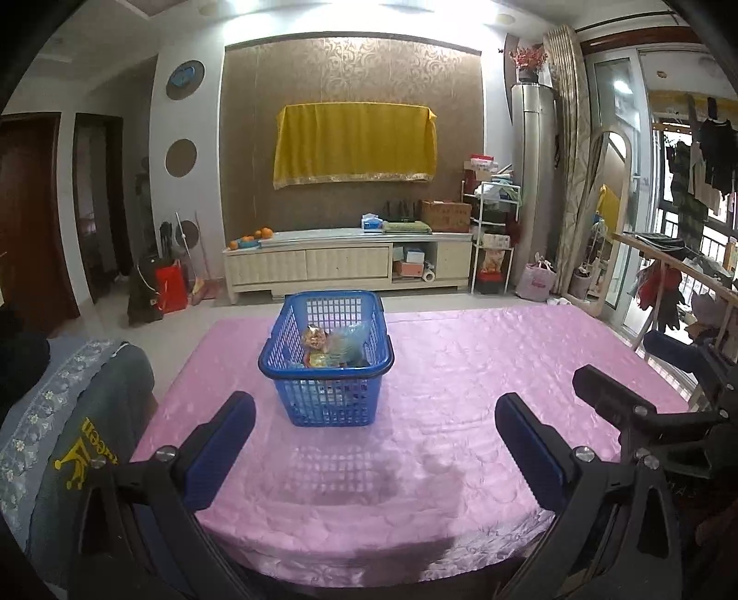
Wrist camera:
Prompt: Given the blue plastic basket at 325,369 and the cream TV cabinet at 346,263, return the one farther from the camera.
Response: the cream TV cabinet

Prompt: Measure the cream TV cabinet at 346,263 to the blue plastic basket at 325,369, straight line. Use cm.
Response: 147.6 cm

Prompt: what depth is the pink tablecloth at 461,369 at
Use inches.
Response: 20.2 in

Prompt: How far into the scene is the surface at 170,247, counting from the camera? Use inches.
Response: 65.5 in

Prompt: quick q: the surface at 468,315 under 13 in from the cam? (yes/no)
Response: no

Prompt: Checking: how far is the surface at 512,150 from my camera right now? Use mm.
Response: 1739 mm

